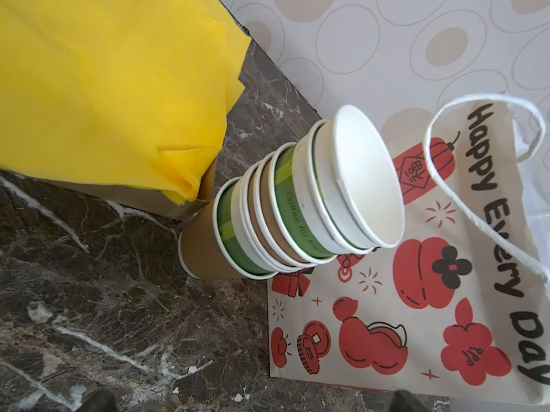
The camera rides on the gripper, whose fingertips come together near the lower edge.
- Compute the distance from the fingertips to the bag at x=448, y=314. Tell me briefly.
- 7.8 inches away.
